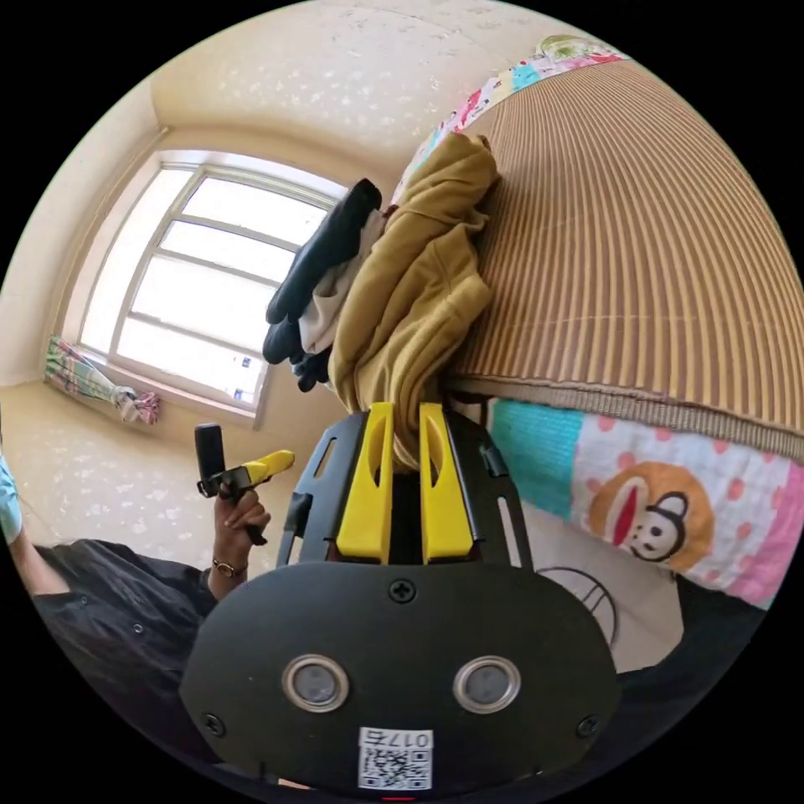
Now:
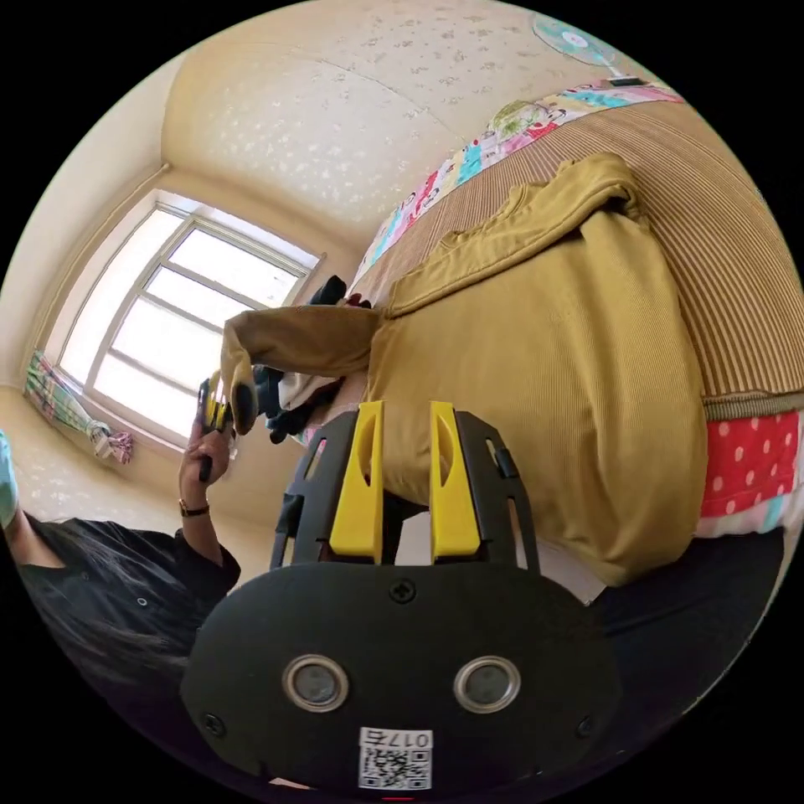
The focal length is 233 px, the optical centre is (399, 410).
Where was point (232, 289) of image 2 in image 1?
[253, 229]
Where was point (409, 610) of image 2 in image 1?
on the gripper
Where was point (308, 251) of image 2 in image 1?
[336, 181]
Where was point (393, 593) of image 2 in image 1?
on the gripper
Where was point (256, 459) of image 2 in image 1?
[287, 404]
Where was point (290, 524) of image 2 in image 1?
on the gripper
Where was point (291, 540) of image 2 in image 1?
on the gripper
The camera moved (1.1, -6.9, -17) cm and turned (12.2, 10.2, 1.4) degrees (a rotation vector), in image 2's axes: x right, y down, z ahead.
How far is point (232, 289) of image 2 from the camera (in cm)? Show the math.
In image 1: (253, 229)
Lens distortion: too large to triangulate
Estimated depth ≈ 132.8 cm
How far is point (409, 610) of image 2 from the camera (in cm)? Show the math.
In image 1: it moves with the camera, so can't triangulate
Estimated depth ≈ 4.0 cm
